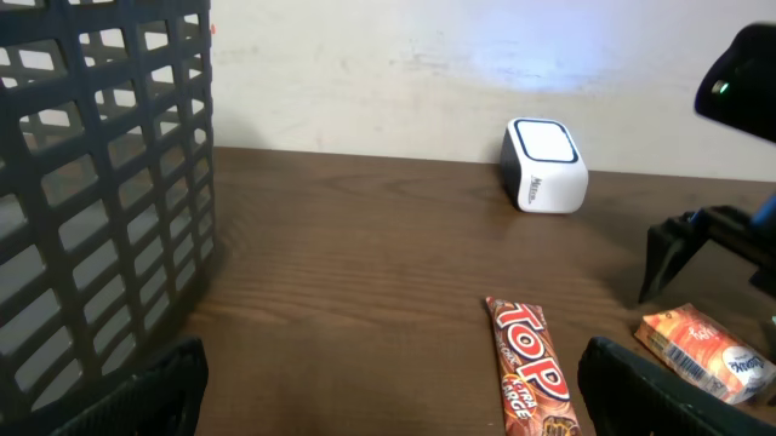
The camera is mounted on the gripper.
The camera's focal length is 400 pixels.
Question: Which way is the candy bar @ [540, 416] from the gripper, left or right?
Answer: right

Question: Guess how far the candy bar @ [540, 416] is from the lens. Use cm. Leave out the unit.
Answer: 25.0

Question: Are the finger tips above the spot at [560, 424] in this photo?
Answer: yes

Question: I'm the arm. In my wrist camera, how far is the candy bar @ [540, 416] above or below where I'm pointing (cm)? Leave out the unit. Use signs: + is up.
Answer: -15.1

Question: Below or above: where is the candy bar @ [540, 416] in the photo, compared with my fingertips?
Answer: below

